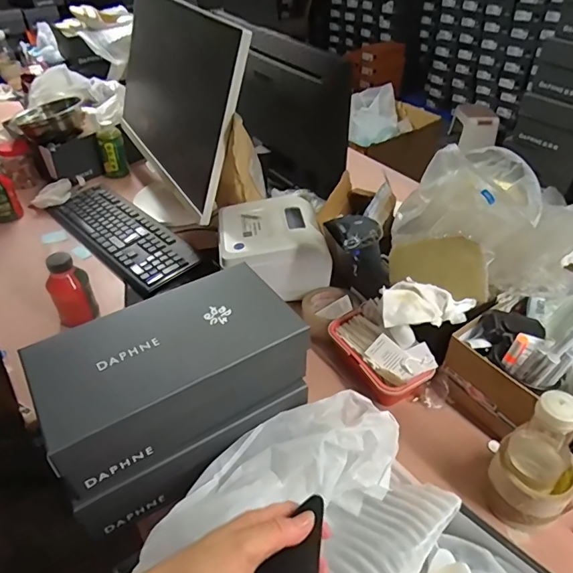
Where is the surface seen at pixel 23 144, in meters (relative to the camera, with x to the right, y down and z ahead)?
(-0.676, -0.364, 1.180)

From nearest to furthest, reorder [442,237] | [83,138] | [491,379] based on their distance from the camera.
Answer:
[491,379], [442,237], [83,138]

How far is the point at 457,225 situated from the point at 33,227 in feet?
3.01

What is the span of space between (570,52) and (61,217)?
106.9cm

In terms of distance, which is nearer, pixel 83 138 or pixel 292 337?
pixel 292 337

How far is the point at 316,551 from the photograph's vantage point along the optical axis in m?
0.36

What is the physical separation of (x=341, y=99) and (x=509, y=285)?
44.8cm

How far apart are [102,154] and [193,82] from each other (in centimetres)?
30.6

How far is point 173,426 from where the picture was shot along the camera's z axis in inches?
20.01

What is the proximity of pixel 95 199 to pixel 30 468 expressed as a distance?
0.72m

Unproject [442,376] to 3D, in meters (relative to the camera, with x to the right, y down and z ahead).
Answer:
(0.227, 0.132, 0.670)

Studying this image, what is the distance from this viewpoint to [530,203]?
63.4 cm

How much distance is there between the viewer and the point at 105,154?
116.6 cm

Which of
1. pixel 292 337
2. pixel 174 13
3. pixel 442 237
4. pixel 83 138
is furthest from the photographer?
pixel 83 138

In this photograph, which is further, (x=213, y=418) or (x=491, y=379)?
(x=491, y=379)

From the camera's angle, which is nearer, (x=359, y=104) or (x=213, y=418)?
(x=213, y=418)

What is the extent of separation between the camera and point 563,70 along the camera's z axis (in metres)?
0.83

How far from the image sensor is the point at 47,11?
2232 mm

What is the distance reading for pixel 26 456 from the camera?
1.21 m

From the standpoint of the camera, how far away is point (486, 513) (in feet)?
1.86

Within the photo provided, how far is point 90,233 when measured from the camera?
100.5 cm

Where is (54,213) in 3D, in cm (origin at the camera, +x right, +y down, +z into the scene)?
(-53.5, -16.9, 105.8)

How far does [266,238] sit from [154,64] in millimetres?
700
